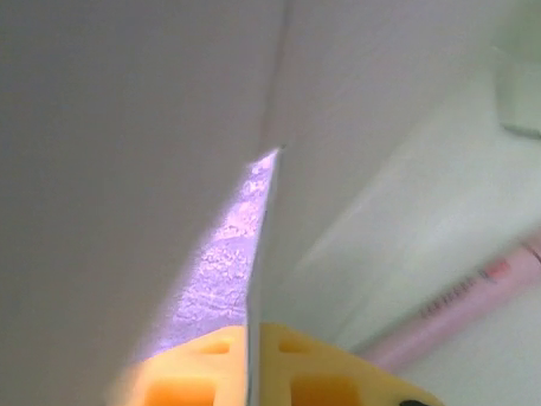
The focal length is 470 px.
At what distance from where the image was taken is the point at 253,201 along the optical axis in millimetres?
246

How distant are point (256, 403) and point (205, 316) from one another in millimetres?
139

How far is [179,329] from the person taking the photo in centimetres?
19.7

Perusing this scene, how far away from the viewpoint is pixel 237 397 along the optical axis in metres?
0.065

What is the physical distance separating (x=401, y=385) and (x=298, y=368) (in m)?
0.015

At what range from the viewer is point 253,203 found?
24.5cm

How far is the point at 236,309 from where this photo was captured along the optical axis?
194mm

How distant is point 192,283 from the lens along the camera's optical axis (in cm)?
21.6

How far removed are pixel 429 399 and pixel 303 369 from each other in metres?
0.018

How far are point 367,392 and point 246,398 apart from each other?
0.017 meters

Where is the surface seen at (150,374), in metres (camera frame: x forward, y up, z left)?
(0.071, -0.026, 0.018)

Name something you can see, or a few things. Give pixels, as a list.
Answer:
- thin card wall (257, 249)

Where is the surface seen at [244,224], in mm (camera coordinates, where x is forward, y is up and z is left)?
(234, -10, 13)

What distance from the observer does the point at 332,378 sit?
72 millimetres

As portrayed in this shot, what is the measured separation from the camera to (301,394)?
72 mm
